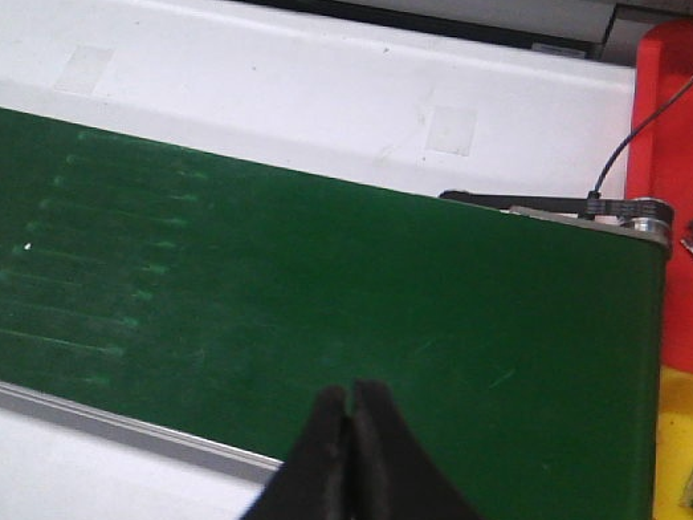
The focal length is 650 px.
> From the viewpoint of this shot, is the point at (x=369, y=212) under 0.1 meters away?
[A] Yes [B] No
[B]
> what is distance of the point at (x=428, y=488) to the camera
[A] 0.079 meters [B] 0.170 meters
[A]
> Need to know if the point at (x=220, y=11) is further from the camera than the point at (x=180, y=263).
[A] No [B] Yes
[B]
